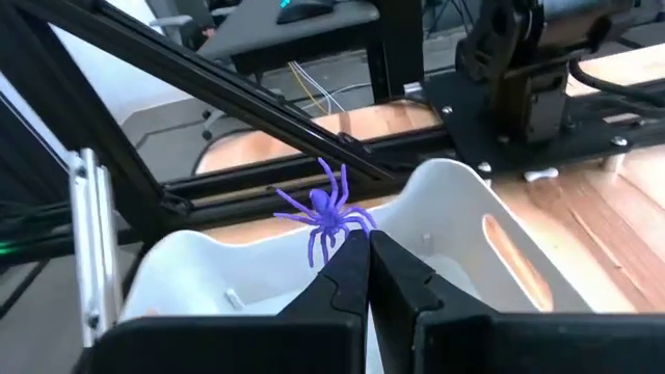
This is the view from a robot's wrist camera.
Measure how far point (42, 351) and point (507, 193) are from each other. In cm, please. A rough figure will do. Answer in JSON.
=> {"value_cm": 175}
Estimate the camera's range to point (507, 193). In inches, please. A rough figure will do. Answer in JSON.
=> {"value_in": 11}
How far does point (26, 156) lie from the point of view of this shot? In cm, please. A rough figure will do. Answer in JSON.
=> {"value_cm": 177}
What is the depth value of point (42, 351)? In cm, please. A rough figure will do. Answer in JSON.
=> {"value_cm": 129}
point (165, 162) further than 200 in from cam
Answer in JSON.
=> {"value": false}
